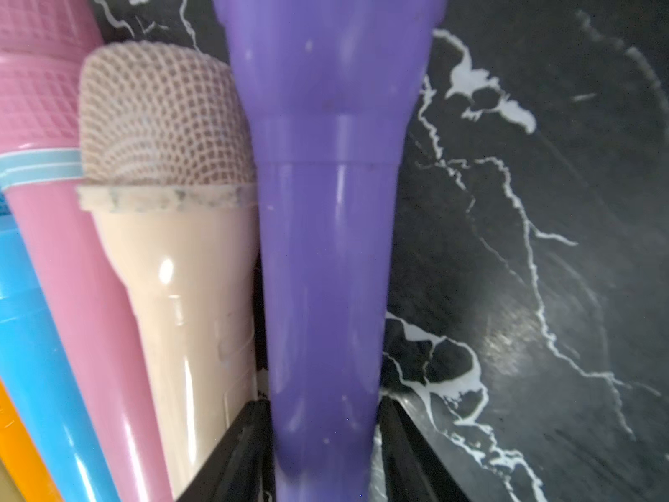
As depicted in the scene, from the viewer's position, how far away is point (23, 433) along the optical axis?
0.409ft

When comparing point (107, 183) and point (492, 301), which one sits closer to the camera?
point (107, 183)

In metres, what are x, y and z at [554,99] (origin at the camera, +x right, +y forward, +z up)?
(0.058, 0.078, 0.038)

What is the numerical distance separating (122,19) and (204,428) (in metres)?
0.143

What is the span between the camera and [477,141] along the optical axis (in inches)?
3.30

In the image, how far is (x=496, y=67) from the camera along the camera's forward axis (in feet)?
0.261

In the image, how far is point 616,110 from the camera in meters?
0.075

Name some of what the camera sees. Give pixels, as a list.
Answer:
- purple microphone (324,217)

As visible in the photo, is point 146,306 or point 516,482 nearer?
point 146,306

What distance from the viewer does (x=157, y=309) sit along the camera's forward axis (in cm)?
7.3

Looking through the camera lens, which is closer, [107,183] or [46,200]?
[107,183]

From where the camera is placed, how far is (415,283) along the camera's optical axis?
9.6 cm

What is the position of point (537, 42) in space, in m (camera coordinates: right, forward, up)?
(0.053, 0.076, 0.051)

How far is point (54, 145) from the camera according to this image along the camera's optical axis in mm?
85

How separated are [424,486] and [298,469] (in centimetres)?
3.6

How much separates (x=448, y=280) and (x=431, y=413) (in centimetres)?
4.7

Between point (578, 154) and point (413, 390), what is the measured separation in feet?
0.275

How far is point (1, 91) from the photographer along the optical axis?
0.258ft
